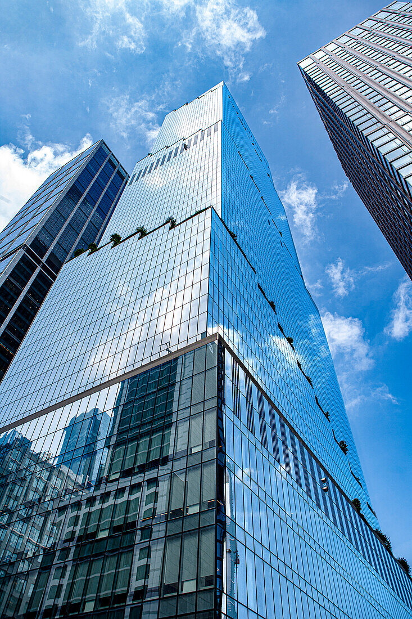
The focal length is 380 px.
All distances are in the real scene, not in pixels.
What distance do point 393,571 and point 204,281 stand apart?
59777 mm

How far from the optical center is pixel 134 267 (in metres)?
56.1

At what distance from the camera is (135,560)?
24.2 m

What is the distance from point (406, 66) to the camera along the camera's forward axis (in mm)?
64250

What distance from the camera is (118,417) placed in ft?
113

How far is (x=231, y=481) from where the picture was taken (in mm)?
26266

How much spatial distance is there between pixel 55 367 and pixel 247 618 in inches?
1434

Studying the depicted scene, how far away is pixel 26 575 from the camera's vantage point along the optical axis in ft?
93.9

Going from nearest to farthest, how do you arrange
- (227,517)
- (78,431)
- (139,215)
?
(227,517) < (78,431) < (139,215)

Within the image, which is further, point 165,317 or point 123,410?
point 165,317

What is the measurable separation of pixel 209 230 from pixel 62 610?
1532 inches

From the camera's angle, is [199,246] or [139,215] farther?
[139,215]

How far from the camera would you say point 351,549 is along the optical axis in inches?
1900

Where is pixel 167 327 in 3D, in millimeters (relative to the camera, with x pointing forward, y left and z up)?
(40125, 4054, -1851)

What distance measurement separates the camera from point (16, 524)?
3225 centimetres

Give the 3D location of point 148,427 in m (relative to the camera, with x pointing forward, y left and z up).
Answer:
(31.28, 4.67, -9.60)

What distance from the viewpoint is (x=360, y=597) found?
45.2 metres

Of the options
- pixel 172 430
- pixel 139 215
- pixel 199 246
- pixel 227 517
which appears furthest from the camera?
pixel 139 215

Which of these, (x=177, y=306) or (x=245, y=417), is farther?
(x=177, y=306)

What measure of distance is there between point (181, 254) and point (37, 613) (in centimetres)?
3665

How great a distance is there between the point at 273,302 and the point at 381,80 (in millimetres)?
40664

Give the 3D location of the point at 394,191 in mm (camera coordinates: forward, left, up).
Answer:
(55875, -27409, 17141)

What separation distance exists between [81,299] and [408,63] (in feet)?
219
